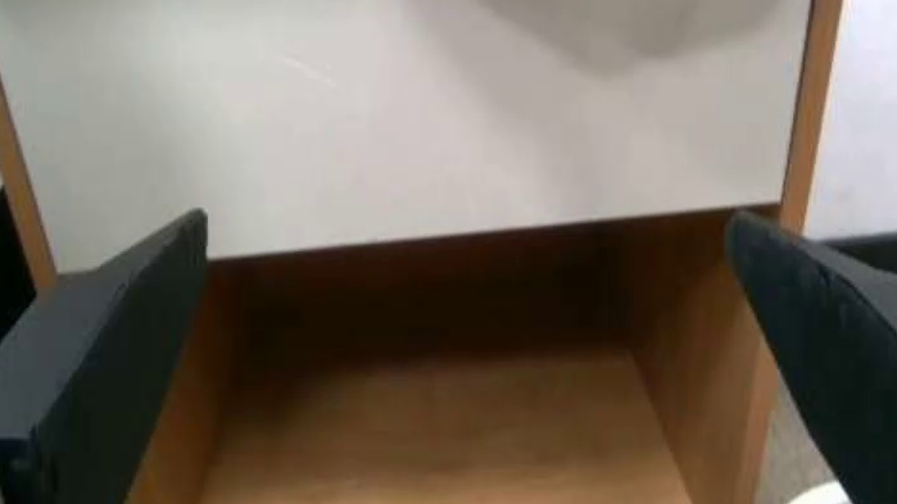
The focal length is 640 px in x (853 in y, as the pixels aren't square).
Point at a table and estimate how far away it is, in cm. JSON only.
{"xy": [371, 60], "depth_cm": 27.4}
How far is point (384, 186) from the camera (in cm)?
29.5
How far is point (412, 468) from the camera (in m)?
0.50
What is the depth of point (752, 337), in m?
0.34
